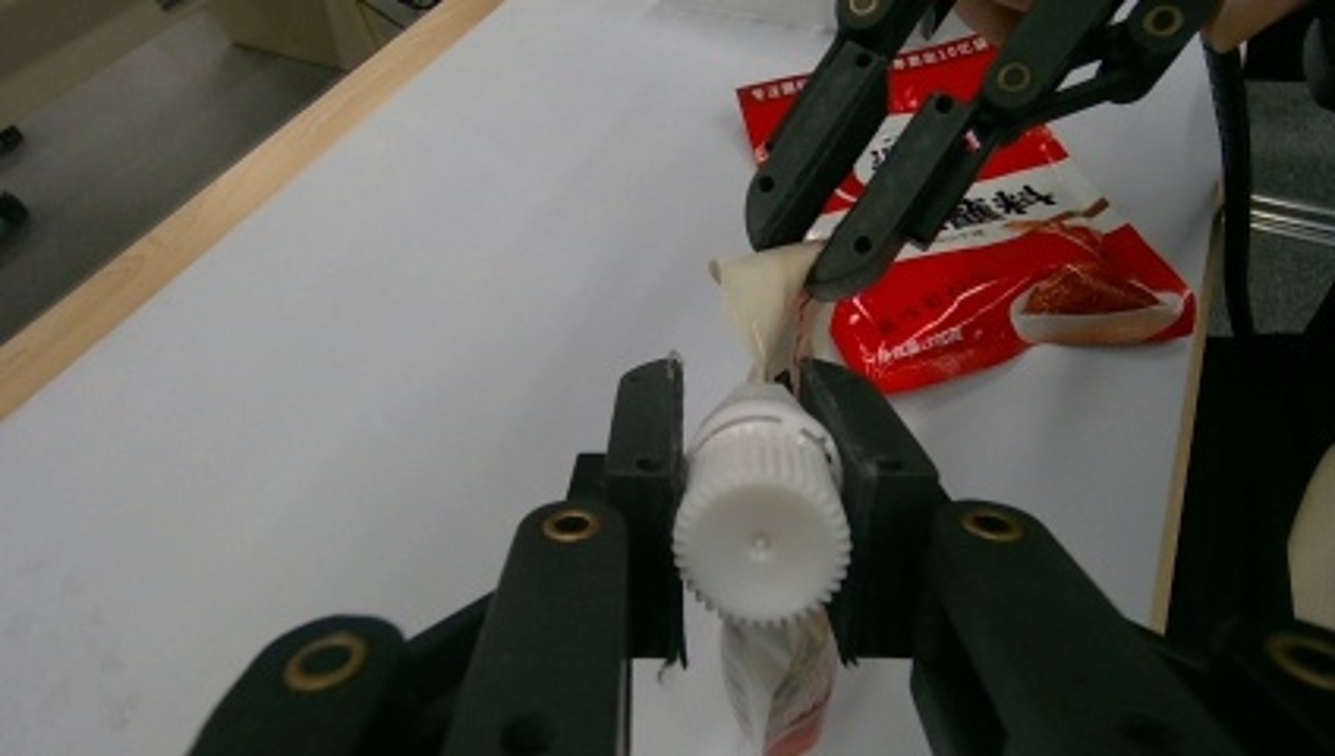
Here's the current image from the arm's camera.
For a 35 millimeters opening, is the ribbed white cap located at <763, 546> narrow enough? Yes.
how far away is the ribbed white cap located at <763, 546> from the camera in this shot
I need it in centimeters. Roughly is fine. 8 centimeters.
